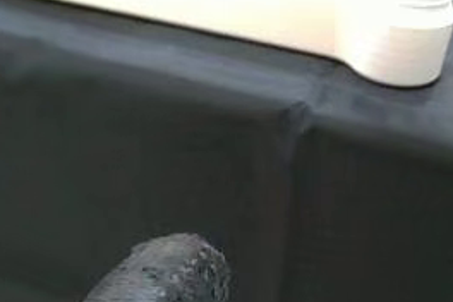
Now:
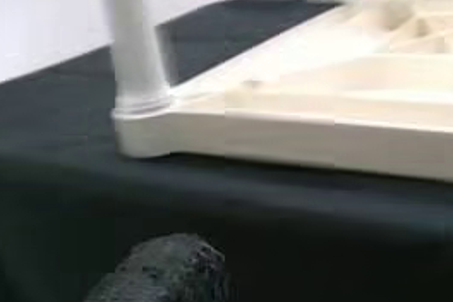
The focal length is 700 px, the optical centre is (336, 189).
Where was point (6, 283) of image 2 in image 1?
out of view
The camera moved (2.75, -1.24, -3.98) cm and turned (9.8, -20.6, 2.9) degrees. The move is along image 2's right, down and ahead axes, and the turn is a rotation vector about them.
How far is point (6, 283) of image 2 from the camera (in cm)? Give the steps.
Match in image 1: out of view, so can't triangulate
Depth by eye ≈ 68.0 cm
